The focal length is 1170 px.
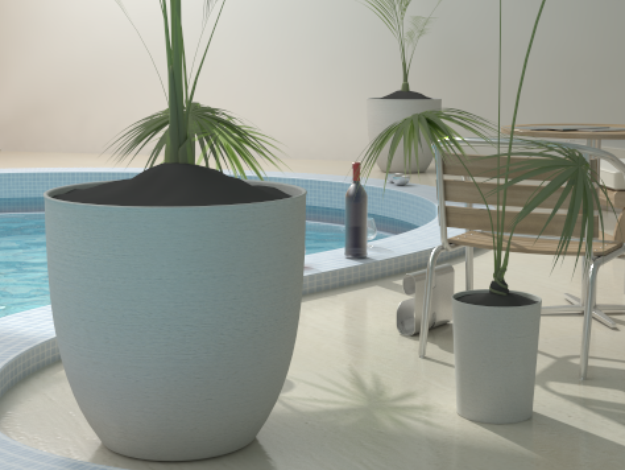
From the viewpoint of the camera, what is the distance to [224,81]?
11.7 metres

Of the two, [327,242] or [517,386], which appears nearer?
[517,386]

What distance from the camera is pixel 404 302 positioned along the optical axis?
424cm

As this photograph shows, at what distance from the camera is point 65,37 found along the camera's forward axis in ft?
39.8

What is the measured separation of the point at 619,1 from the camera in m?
10.5

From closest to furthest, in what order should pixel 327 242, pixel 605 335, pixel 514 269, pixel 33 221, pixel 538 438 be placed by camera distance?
1. pixel 538 438
2. pixel 605 335
3. pixel 514 269
4. pixel 327 242
5. pixel 33 221

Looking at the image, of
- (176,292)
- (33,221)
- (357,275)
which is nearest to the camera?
(176,292)

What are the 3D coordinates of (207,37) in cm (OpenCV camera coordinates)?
(-105, -198, 1167)

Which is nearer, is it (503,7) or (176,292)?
(176,292)

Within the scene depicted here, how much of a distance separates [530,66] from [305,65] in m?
2.19

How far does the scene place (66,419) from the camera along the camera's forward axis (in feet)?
10.6

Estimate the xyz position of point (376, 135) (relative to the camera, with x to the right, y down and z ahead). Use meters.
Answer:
(0.56, -0.87, 10.12)

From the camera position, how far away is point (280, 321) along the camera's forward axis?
2850 mm

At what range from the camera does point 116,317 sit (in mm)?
2712

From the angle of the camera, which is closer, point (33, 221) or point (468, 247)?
point (468, 247)

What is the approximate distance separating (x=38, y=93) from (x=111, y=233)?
1005 cm

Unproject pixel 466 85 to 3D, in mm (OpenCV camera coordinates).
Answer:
(1451, -1414, 10987)

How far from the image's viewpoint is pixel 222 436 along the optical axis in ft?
9.38

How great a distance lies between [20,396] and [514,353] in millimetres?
1431

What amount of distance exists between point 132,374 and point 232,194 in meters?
0.49

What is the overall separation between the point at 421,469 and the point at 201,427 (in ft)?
1.77

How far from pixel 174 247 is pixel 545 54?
28.2 ft

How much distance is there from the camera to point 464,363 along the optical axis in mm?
3198
